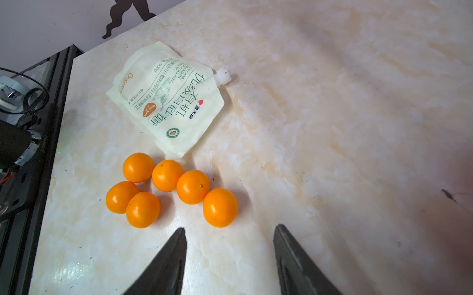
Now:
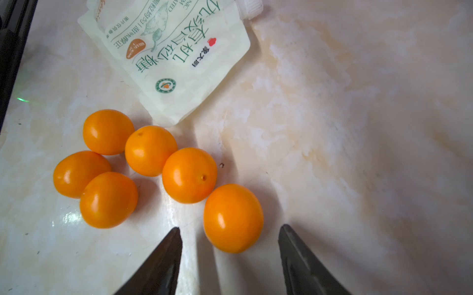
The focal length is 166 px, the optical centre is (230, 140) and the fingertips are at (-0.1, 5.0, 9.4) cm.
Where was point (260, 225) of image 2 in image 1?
[235, 208]
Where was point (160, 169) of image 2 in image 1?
[174, 185]
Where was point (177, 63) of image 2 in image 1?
[179, 117]
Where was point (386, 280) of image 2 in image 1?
[310, 231]
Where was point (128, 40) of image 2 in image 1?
[144, 104]
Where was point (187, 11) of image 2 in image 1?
[183, 82]
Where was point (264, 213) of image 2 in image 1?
[238, 202]
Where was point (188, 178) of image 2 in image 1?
[192, 187]
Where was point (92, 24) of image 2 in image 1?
[117, 95]
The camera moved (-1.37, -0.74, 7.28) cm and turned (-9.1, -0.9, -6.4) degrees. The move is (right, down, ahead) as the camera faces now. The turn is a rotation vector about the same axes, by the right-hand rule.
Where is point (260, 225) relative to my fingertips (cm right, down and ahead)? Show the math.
Same point in image 1: (235, 208)
Lens distortion: small
Corrected for the turn = (235, 208) rotated by (9.1, 0.9, 6.4) degrees = (231, 179)
Parallax in y = 179 - 225 = -46 px
Pixels from centre = 179 - 140 = 39 px
Depth = (focal length · move down - pixels from centre · move ahead) / parallax = (166 · (-0.74) - 39 · 7.28) / (-46) = (-122.84 - 283.92) / (-46) = -406.76 / (-46) = 8.8 cm
Right of the camera ≈ 1.6 cm
Down from the camera ≈ 4.2 cm
Offset = (right, down, depth) - fingertips = (1.6, 4.2, 8.8) - (-0.1, 5.0, 9.4) = (1.7, -0.8, -0.6) cm
Between the fingers? yes
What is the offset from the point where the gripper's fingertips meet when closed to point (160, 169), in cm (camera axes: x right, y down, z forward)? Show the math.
Same point in image 1: (174, 185)
Lens distortion: small
Corrected for the turn = (174, 185) rotated by (9.1, 0.9, 6.4) degrees = (175, 151)
Parallax in y = 151 - 169 = -18 px
Pixels from centre = 151 - 140 = 11 px
Depth = (focal length · move down - pixels from centre · move ahead) / parallax = (166 · (-0.74) - 11 · 7.28) / (-18) = (-122.84 - 80.08) / (-18) = -202.92 / (-18) = 11.3 cm
Right of the camera ≈ -4.8 cm
Down from the camera ≈ 1.8 cm
Offset = (right, down, depth) - fingertips = (-4.8, 1.8, 11.3) - (-0.1, 5.0, 9.4) = (-4.7, -3.2, 1.9) cm
Between the fingers? no
